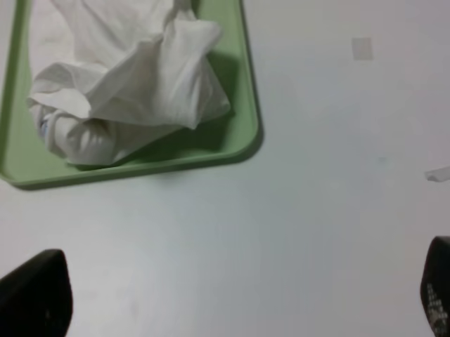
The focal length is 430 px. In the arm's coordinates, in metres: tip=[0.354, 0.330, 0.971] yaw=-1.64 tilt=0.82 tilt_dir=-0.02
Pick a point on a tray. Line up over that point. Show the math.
Tray: pixel (243, 105)
Spot straight below the gripper: (247, 330)
Gap right in the picture: about 0.002 m
Gap up in the picture: about 0.209 m
Picture right, in the arm's axes = (cos(yaw), sin(yaw)) = (cos(-1.64), sin(-1.64)) = (-0.069, -0.998)
Picture up, in the arm's axes = (-sin(yaw), cos(yaw)) = (0.998, -0.069)
Move = gap right * picture right + gap up * picture up = 0.002 * (-0.069, -0.998) + 0.209 * (0.998, -0.069) = (0.208, -0.016) m
Goal = tip + move = (0.354, 0.330) + (0.208, -0.016) = (0.562, 0.314) m
Length of the move = sqrt(0.208^2 + (-0.016)^2) = 0.209 m
Already lined up (within 0.02 m)? 0.209 >= 0.02, so no
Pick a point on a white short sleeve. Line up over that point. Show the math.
White short sleeve: pixel (126, 76)
Spot straight below the gripper: (247, 330)
Gap right in the picture: about -0.085 m
Gap up in the picture: about 0.174 m
Picture right, in the arm's axes = (cos(yaw), sin(yaw)) = (cos(-1.64), sin(-1.64)) = (-0.069, -0.998)
Picture up, in the arm's axes = (-sin(yaw), cos(yaw)) = (0.998, -0.069)
Move = gap right * picture right + gap up * picture up = -0.085 * (-0.069, -0.998) + 0.174 * (0.998, -0.069) = (0.180, 0.073) m
Goal = tip + move = (0.354, 0.330) + (0.180, 0.073) = (0.534, 0.403) m
Length of the move = sqrt(0.180^2 + 0.073^2) = 0.194 m
Already lined up (within 0.02 m)? 0.194 >= 0.02, so no
